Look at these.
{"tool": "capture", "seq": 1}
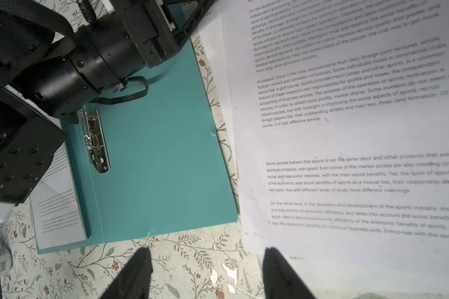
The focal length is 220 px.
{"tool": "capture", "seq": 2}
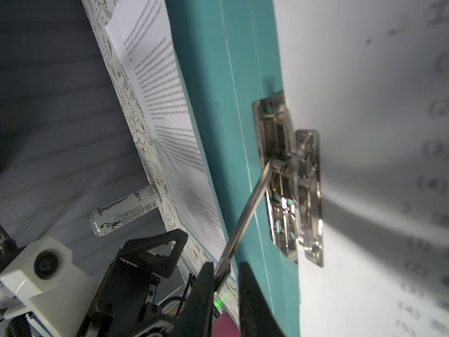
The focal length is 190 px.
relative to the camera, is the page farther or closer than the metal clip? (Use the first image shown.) closer
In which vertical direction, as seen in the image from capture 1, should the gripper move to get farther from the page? down
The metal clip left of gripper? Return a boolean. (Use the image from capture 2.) false
